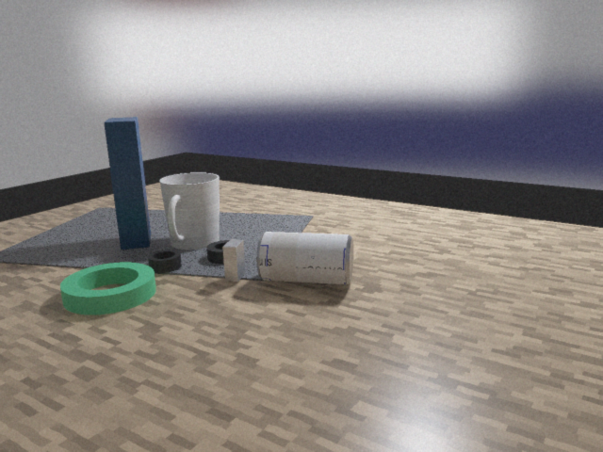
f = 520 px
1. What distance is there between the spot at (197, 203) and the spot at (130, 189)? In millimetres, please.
110 mm
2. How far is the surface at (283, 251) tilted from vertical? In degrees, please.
32 deg
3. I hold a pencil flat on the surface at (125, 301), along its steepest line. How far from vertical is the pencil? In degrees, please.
0 deg
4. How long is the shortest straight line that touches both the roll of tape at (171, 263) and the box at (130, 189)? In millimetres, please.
80 mm
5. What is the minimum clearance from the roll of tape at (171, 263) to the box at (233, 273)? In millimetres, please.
84 mm
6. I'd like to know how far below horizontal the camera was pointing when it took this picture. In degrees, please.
17 deg
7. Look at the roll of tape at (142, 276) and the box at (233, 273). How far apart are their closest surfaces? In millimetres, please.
92 mm
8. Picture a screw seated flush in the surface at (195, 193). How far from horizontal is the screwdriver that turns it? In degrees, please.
3 deg
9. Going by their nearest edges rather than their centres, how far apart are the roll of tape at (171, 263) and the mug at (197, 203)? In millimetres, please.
19 mm
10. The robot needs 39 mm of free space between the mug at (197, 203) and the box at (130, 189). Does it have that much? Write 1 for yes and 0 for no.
0
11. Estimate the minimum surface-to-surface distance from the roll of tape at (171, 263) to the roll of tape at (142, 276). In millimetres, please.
22 mm
